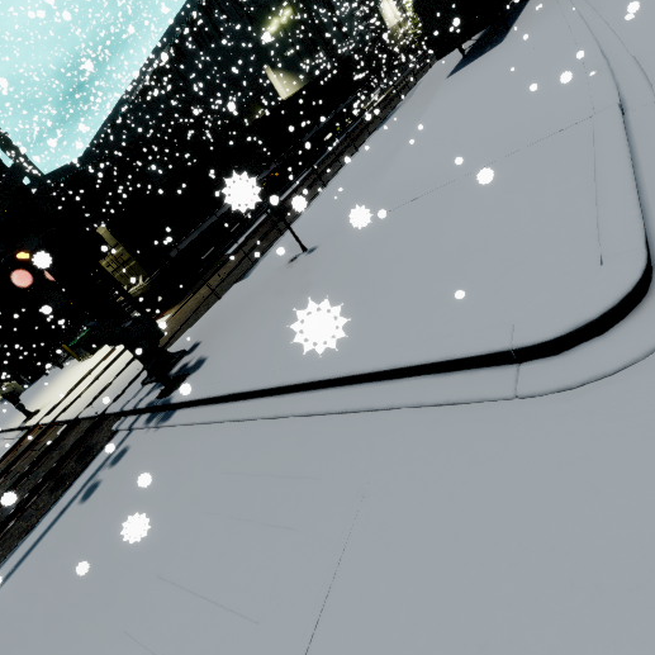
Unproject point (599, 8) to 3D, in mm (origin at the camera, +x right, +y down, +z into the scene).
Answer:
(8748, -10308, 14097)

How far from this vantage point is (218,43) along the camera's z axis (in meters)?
37.6

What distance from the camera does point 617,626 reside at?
2212mm

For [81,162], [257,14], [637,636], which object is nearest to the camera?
[637,636]

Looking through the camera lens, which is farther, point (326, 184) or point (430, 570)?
point (326, 184)

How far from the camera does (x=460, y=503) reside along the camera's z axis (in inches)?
127

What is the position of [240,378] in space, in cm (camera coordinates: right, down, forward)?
(-152, 88, 685)

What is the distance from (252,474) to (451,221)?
508cm

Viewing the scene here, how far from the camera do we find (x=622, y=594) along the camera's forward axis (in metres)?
2.30

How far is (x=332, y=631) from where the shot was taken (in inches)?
117

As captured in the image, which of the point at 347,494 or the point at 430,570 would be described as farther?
the point at 347,494

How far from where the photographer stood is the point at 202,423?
698cm

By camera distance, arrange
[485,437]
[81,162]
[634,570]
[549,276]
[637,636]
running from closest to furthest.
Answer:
[637,636] < [634,570] < [485,437] < [549,276] < [81,162]

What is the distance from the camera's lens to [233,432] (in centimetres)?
614

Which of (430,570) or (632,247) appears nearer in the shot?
(430,570)

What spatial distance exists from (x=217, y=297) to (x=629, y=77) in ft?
35.1

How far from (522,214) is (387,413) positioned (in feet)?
11.1

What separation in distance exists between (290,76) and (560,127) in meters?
40.5

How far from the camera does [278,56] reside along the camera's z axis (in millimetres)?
39916

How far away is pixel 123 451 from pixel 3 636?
334 centimetres

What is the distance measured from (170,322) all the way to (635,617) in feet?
46.1

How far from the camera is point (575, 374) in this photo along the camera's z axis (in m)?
3.52

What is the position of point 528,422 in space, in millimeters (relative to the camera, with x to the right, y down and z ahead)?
(1659, 798, 3468)
